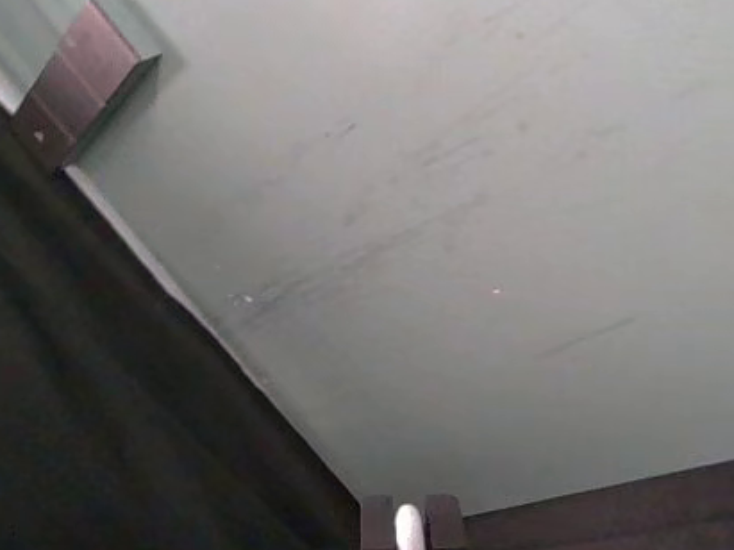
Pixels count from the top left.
### Farther one, the surface at (52, 8) or the surface at (333, 65)?
The surface at (52, 8)

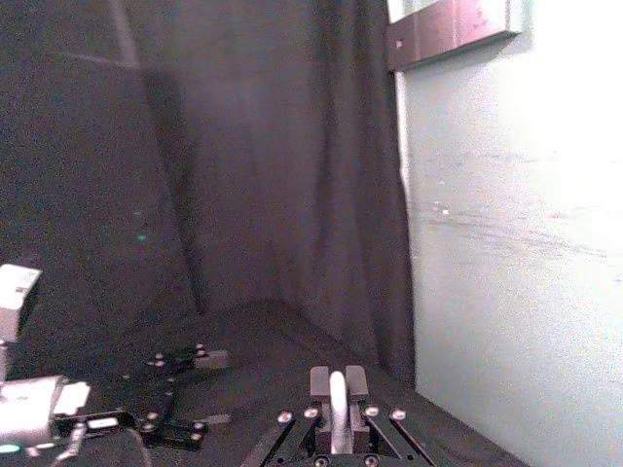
### Farther one, the surface at (545, 303) or the surface at (303, 91)?
The surface at (303, 91)

